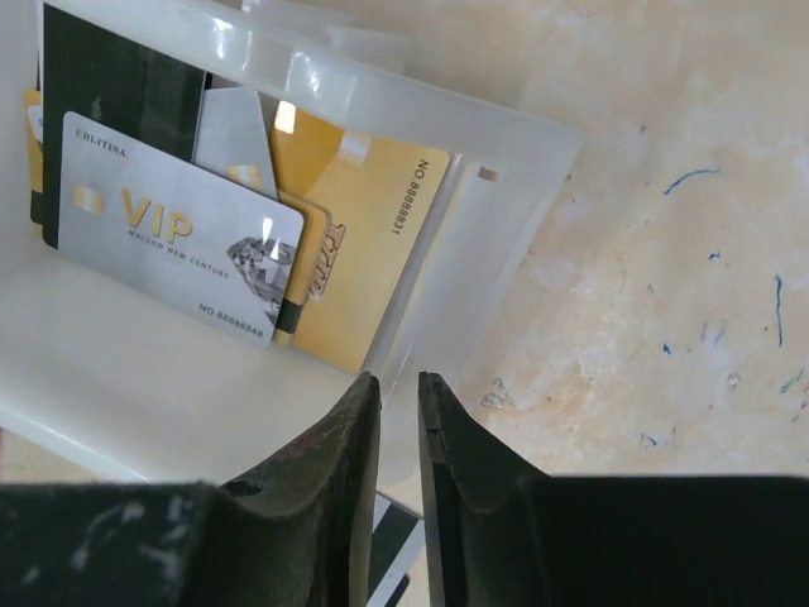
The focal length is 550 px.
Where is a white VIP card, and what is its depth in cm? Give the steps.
Position in the image: (163, 226)
Opposite edges: (60, 182), (287, 281)
Span in the image = sqrt((287 - 60)**2 + (281 - 182)**2) = 248 px
Real span ~ 9.0 cm
Distance from the camera = focal length * real span / span in the image = 550 * 9.0 / 248 = 20.0 cm
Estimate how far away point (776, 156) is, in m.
0.180
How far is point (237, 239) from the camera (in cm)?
19.1
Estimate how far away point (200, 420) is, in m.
0.171
